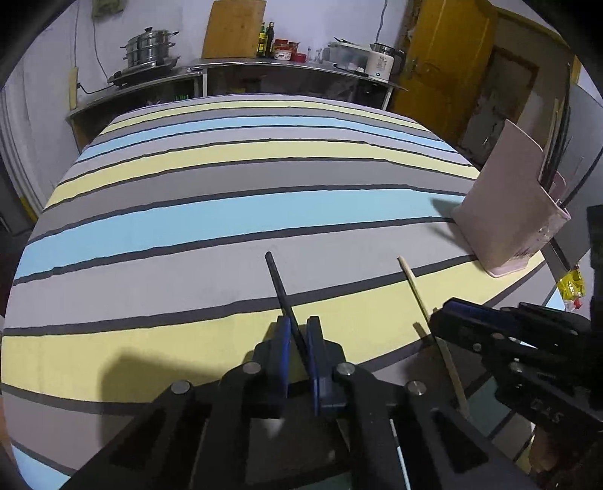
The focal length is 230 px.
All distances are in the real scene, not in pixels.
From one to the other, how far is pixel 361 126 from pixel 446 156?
193 millimetres

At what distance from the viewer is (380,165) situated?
259mm

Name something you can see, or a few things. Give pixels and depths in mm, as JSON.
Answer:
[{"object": "black chopstick", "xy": [281, 290], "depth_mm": 142}]

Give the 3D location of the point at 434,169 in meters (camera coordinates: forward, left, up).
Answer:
(0.303, -0.217, 0.150)

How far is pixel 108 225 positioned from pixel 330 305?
192mm

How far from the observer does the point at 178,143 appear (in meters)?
0.234

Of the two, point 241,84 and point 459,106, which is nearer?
point 241,84

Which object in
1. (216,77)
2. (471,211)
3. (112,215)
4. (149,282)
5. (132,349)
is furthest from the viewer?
(216,77)

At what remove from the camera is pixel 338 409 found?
0.067 metres

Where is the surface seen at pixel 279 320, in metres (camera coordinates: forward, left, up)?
(0.118, 0.010, -0.030)

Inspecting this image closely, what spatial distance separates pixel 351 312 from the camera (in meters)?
0.140

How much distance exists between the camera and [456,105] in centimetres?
120.1

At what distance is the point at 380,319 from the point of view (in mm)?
140

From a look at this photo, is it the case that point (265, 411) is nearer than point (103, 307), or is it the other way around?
point (265, 411)

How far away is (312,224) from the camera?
17.9cm

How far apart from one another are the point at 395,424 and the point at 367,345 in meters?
0.068

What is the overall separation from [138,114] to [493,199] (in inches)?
23.07

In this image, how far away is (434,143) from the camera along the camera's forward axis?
0.404m
